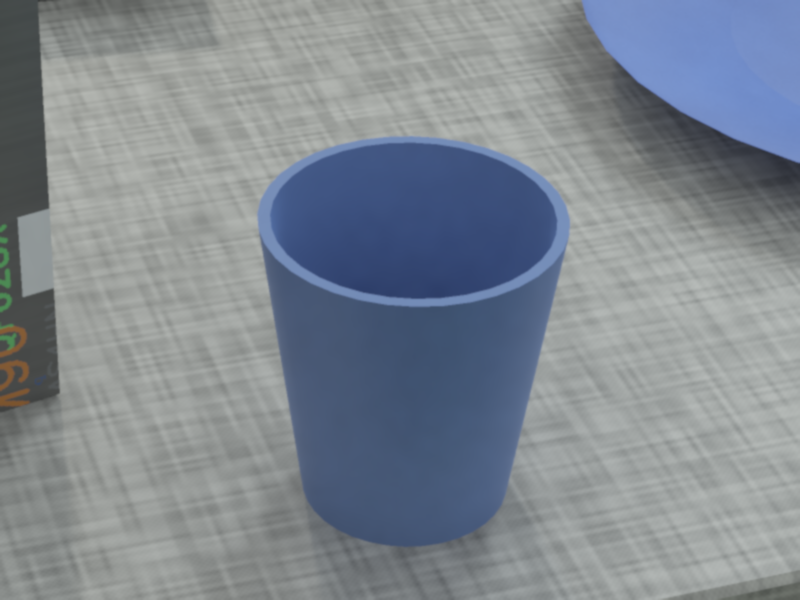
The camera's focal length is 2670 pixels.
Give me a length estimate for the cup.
About 10cm.
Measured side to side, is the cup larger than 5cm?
Yes.
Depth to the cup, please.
About 61cm.
